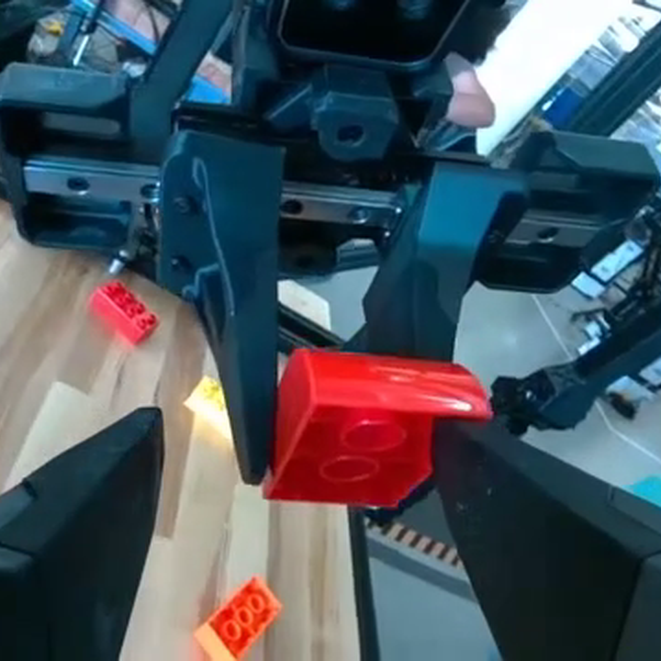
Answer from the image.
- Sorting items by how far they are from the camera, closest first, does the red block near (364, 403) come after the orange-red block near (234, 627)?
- no
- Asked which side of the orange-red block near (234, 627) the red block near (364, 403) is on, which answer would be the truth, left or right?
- right
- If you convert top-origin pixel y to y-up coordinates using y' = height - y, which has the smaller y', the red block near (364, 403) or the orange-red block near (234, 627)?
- the orange-red block
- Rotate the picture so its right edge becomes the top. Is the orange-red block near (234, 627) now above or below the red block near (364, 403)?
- below
